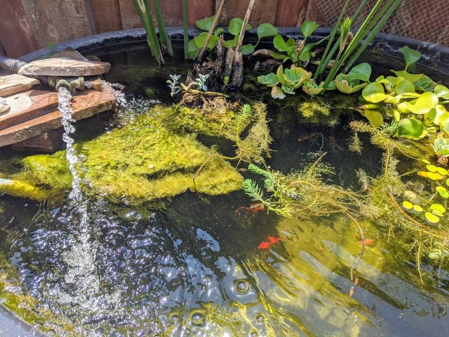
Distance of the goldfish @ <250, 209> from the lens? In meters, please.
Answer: 0.675 meters
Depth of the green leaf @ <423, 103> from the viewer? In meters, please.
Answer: 0.859 meters
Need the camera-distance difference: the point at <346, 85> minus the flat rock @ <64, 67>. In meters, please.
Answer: 0.135 meters
